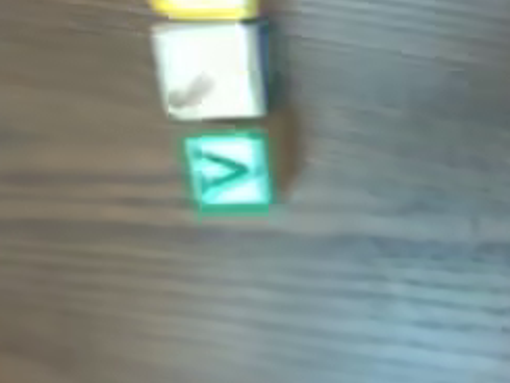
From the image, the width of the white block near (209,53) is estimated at 1.3 inches.
